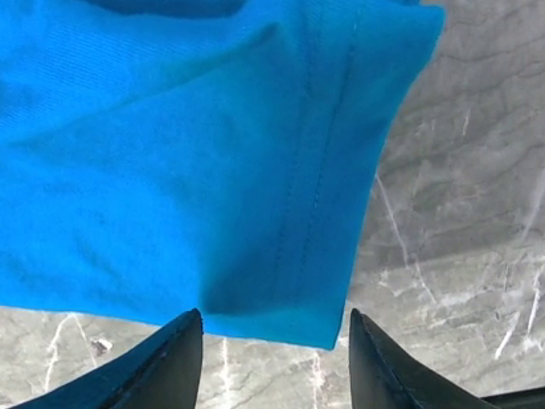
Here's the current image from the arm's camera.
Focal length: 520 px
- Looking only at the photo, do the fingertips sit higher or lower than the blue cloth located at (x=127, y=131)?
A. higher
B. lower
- B.
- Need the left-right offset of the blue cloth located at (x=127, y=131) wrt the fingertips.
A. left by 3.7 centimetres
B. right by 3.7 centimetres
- A.
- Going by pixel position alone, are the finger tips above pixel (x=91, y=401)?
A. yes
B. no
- A.
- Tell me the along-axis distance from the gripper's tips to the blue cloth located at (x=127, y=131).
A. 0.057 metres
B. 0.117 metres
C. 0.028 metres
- C.
